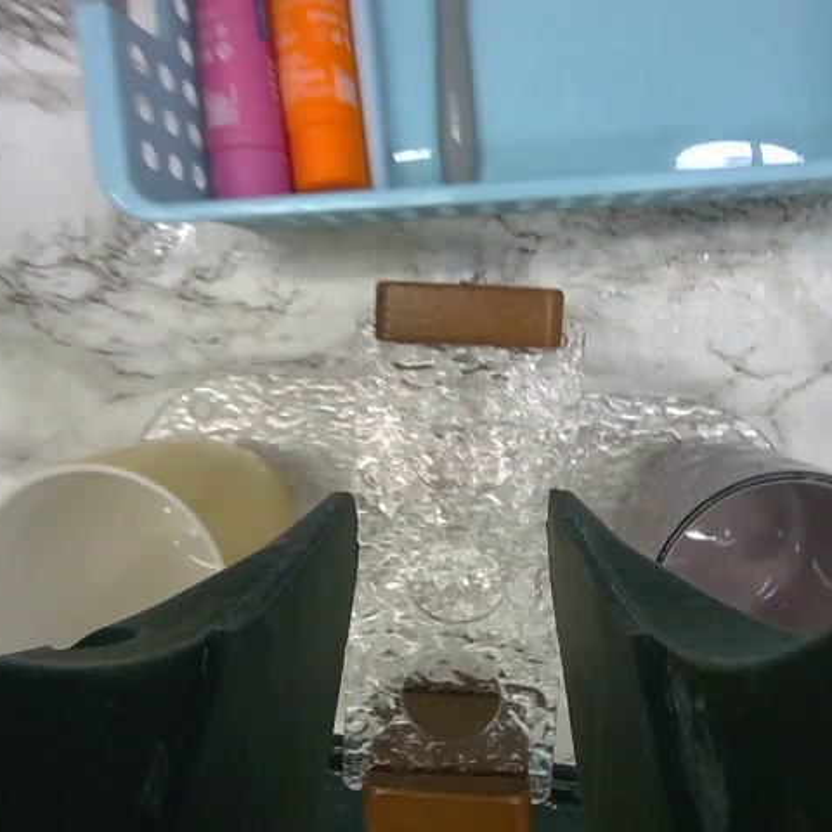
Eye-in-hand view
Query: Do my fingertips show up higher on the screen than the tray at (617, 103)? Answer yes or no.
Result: No
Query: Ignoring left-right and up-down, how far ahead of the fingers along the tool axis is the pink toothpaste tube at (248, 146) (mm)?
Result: 151 mm
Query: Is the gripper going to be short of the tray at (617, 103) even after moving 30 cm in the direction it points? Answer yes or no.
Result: No
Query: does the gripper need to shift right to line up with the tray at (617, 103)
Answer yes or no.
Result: Yes
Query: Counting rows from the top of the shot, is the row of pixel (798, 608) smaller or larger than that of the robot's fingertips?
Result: Larger
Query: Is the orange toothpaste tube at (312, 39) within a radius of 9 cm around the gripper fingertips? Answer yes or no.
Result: No
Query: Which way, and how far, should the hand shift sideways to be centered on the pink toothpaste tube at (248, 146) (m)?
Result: Left by 0.076 m
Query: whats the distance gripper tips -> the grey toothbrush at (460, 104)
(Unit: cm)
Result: 18.8 cm
